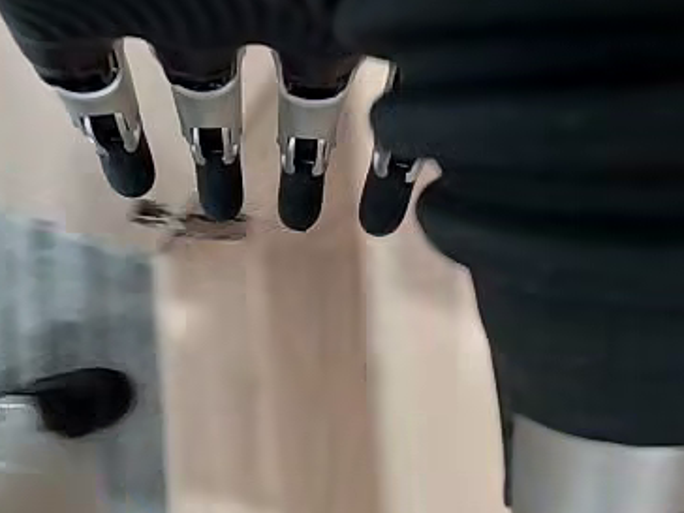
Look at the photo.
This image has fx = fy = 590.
which is nearer, point x=74, y=361 or point x=559, y=185
Point x=559, y=185
Is it the case that point x=109, y=29 lies farther from the camera than point x=53, y=194?
No
what depth is point x=510, y=455 at
About 3.1 inches
At what distance from the camera does point x=141, y=512 appear?
About 22.2 inches
Kindly provide the distance between point x=109, y=29 and point x=177, y=435.
About 20.3 inches
What's the as-the-crow-flies distance from point x=559, y=185 to point x=141, y=512?
About 24.3 inches
Now find how far point x=74, y=361 is from point x=53, y=194.
About 6.9 inches
Depth estimate for point x=177, y=435, please.
About 21.4 inches
